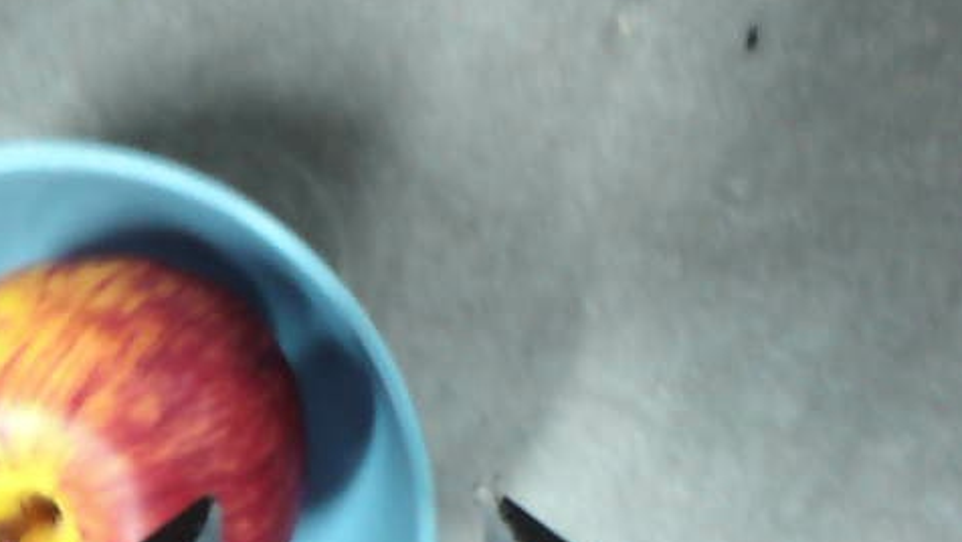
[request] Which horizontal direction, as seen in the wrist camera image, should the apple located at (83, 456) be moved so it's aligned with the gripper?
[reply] right
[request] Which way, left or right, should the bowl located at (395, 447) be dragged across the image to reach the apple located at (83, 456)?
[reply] left
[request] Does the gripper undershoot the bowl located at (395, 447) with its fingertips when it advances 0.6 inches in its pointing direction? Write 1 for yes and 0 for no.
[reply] 1
